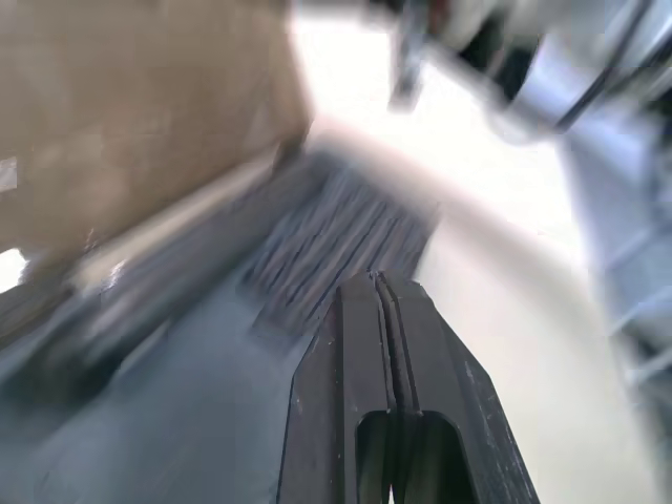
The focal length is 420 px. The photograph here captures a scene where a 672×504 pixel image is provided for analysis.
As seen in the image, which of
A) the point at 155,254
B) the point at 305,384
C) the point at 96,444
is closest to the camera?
the point at 305,384

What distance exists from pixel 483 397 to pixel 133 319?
0.122m

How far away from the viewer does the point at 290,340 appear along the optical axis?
0.541ft

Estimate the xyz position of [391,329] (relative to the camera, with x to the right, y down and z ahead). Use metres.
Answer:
(0.009, 0.013, 0.069)

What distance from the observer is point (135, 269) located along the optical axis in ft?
0.507

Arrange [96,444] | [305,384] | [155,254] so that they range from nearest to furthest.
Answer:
[305,384], [96,444], [155,254]

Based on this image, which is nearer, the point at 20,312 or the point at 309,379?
the point at 309,379

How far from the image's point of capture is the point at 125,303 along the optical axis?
0.143 metres

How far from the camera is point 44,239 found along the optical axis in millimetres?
147

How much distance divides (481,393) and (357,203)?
0.602ft

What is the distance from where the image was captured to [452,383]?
0.061m

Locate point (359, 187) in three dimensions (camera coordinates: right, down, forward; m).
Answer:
(0.014, -0.039, 0.249)

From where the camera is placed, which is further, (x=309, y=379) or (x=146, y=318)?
(x=146, y=318)

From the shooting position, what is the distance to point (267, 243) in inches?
7.41

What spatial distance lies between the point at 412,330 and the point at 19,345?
12.8cm

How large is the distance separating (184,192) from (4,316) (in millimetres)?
83

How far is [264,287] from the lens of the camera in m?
0.176

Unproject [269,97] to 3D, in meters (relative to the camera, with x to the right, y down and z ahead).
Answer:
(-0.042, -0.098, 0.258)

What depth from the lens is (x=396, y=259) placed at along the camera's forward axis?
0.225 m

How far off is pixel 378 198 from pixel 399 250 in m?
0.038

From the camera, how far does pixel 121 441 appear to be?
4.83 inches

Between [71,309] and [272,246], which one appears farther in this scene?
[272,246]

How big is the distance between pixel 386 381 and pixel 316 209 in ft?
0.545
